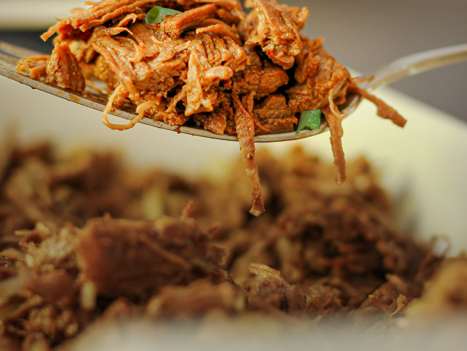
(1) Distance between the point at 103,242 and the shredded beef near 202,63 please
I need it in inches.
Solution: Around 2.0 in
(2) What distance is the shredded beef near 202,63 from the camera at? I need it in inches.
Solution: Around 6.8 in
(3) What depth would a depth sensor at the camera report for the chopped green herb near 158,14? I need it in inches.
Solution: Around 7.3 in
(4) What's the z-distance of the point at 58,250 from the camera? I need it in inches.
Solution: Around 5.9 in
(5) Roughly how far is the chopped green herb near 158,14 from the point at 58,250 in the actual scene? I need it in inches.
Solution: Around 2.6 in
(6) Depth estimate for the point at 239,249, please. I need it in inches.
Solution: Around 8.6 in
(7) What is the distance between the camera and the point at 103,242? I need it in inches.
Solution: Around 5.7 in
